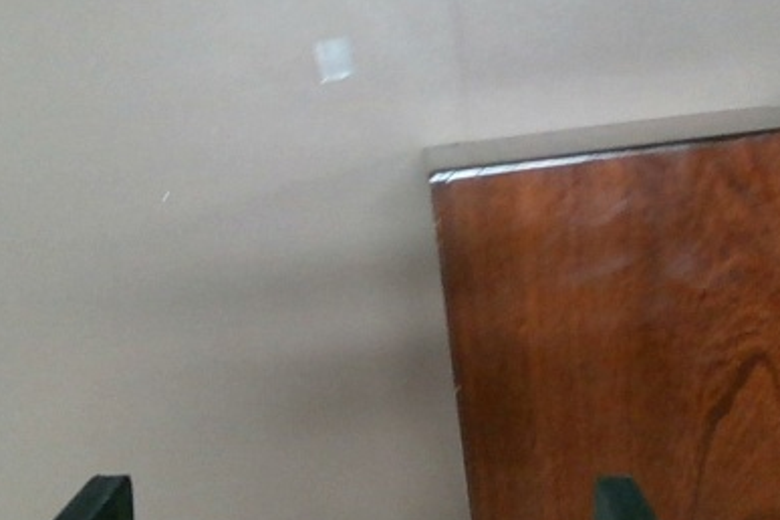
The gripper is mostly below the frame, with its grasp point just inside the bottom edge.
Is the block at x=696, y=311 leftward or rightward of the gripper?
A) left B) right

B

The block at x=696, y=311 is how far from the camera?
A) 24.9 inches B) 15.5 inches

B

